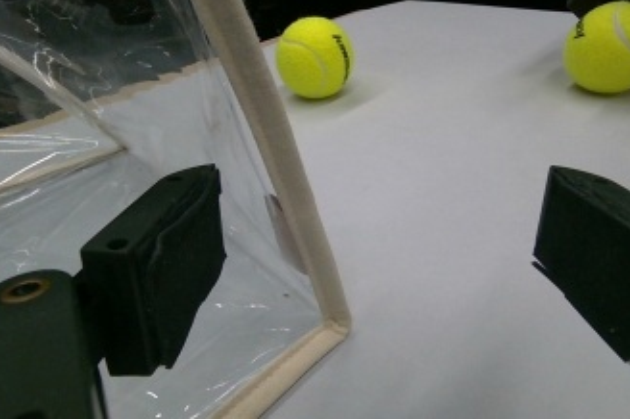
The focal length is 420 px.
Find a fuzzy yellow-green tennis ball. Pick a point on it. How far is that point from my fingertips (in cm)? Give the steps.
Where the fingertips would meet: at (388, 196), depth ≈ 11.2 cm
Fuzzy yellow-green tennis ball: at (615, 47), depth ≈ 29.7 cm
Forward = object depth - fingertip depth = 29.7 - 11.2 = 18.5 cm
Right of the fingertips ≈ 18.0 cm
Down from the fingertips ≈ -10.4 cm
Distance = √(forward² + right² + down²) = √(18.5² + 18.0² + (-10.4)²) = 27.8 cm
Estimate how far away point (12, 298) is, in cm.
6.3
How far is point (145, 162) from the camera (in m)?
0.300
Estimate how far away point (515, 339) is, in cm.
16.1
